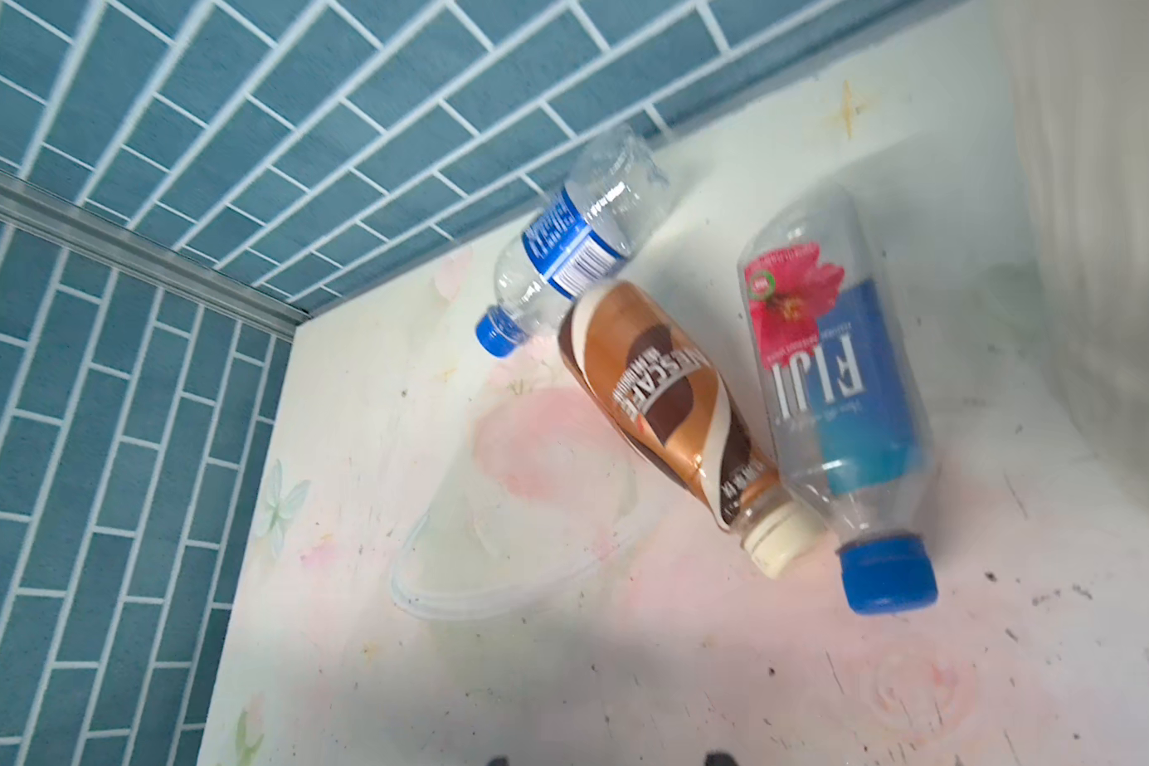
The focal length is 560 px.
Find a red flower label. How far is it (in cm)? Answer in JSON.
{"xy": [791, 287], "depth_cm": 23.7}
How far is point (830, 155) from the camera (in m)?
0.30
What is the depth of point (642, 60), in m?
0.36
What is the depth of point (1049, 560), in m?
0.21
